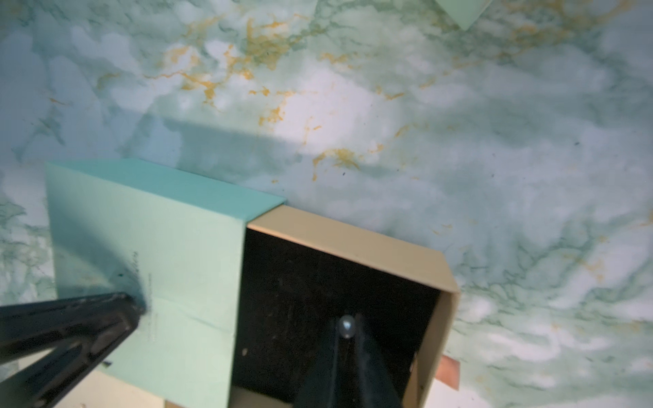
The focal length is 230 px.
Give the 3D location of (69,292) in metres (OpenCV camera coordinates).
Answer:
(-0.127, 0.040, 0.107)

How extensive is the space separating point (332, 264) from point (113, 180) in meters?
0.094

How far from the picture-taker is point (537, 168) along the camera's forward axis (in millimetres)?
94

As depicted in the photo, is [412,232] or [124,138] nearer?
[412,232]

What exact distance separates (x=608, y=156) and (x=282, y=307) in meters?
0.146

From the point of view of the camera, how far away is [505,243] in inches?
3.99

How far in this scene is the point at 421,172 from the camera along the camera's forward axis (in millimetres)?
102

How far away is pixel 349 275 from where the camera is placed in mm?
90

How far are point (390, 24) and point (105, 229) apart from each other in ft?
0.473

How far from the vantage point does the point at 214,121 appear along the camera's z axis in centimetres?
11.6

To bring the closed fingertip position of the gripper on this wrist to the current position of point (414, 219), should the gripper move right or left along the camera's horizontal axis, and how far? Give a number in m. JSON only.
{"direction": "right", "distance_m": 0.034}

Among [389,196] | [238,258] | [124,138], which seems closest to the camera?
[238,258]

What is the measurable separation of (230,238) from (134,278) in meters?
0.053

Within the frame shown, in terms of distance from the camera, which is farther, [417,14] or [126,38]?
[126,38]

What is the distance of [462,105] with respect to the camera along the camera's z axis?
0.312 ft

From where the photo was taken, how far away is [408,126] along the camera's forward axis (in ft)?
0.329

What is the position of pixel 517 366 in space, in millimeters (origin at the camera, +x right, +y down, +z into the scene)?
(86, 75, 110)

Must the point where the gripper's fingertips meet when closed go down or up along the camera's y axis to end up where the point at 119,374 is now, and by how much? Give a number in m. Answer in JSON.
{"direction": "down", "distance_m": 0.027}

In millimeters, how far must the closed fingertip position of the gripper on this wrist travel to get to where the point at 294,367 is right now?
34

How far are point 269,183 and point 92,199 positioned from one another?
0.071 metres

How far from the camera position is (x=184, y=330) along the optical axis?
0.098m

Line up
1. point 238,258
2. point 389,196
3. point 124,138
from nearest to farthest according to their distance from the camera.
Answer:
point 238,258 → point 389,196 → point 124,138

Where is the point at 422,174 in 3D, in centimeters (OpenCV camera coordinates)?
(3.7, -1.0, 10.3)

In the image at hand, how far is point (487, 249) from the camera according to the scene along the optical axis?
103 millimetres

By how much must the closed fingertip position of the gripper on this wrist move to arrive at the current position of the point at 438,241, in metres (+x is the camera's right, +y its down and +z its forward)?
(0.046, -0.033, 0.011)

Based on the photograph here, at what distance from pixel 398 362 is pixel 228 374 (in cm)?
7.3

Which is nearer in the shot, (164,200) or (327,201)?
(164,200)
